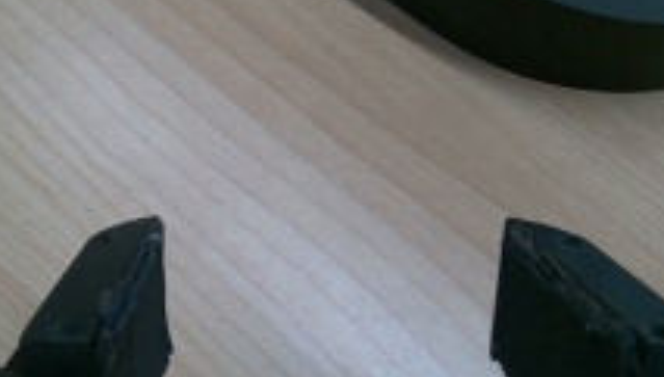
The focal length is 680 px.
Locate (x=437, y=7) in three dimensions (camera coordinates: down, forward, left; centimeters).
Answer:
(-5.0, 19.6, -2.9)

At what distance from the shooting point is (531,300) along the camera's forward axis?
92mm

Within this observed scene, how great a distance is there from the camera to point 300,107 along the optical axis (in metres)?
0.19

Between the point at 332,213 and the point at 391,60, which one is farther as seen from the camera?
the point at 391,60

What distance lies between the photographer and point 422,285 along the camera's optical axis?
0.17 m

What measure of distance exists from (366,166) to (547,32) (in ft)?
0.19

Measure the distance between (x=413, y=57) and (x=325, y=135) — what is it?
0.04 m

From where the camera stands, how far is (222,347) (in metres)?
0.16

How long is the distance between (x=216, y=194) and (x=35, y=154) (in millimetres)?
51

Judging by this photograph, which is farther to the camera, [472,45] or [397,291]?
[472,45]

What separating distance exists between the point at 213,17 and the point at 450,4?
6.8 centimetres

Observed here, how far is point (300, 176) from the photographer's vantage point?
0.594ft

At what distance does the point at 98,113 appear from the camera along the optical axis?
7.28 inches

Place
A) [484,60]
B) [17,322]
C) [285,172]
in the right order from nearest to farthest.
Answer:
[17,322], [285,172], [484,60]

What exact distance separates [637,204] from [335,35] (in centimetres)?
9.4

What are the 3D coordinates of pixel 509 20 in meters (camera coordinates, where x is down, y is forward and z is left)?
(-0.044, 0.184, -0.046)

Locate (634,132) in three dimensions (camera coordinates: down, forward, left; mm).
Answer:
(-15, 194, -82)

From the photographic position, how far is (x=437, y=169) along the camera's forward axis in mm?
185

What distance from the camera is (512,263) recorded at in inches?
3.84

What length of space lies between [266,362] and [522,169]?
8.5 centimetres

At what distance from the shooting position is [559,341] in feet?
0.28

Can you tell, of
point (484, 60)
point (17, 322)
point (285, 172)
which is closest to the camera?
point (17, 322)
